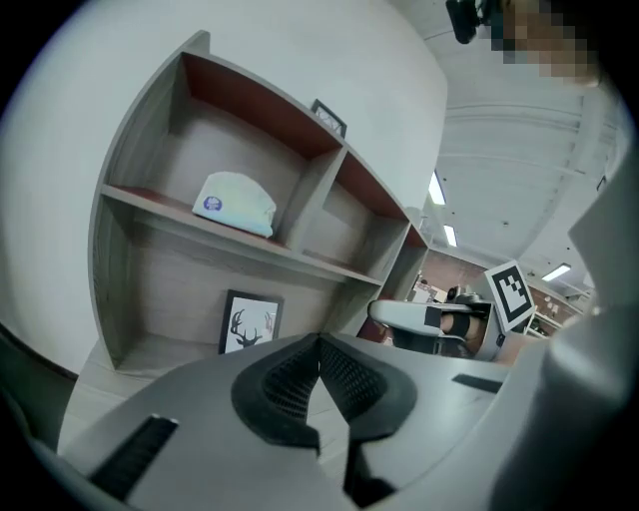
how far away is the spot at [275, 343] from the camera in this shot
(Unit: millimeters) Looks like 90 mm.
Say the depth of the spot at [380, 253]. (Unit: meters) Close to 0.472 m.
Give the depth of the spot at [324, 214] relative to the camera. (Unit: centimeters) It's 41.0 cm away.
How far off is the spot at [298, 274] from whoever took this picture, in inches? I'd say 16.7 in.
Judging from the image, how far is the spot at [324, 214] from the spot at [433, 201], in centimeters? 248.2 cm
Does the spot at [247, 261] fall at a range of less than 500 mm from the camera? Yes.
